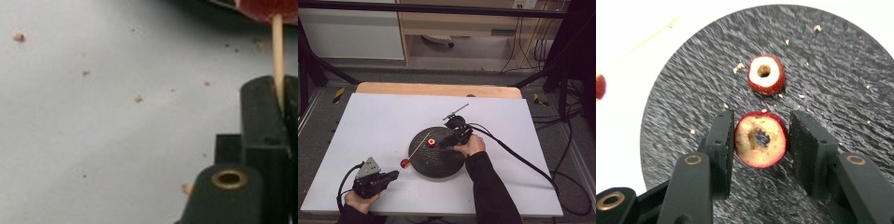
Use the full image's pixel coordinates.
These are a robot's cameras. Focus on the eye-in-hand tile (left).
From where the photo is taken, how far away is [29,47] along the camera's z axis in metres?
0.18

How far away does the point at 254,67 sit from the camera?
0.17 metres

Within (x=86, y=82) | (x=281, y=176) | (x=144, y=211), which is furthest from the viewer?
(x=86, y=82)

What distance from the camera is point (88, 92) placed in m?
0.16

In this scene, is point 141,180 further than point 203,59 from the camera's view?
No

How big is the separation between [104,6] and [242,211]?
0.14 meters

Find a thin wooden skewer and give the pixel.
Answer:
(275, 49)

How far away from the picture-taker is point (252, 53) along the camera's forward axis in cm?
17.2

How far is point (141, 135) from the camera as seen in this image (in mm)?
153

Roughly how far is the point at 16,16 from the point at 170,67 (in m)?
0.07

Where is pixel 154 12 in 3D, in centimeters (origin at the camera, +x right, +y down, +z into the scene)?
(0.3, -4.4, 18.6)

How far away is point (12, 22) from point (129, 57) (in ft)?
0.17

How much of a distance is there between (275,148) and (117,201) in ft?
0.25

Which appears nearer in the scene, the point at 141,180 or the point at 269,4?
the point at 269,4

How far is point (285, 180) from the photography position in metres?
0.08

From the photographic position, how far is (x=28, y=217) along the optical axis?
140 millimetres

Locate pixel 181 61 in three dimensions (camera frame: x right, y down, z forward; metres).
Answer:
(0.014, -0.021, 0.171)

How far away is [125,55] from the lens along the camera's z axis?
174 millimetres
